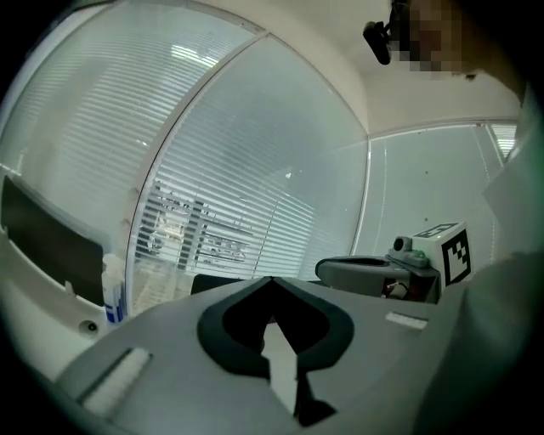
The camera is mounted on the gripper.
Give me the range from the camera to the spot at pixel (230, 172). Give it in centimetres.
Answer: Somewhere near 40.8 centimetres.
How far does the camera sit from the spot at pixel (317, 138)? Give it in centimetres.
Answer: 59.8 centimetres or so.
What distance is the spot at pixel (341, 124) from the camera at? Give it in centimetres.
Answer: Estimated at 71.1 centimetres.
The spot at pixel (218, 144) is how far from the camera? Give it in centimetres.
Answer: The camera is 37.4 centimetres from the spot at pixel (218, 144).
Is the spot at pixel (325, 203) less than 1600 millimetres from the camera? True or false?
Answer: true
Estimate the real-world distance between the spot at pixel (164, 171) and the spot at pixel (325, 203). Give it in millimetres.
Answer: ~717 millimetres
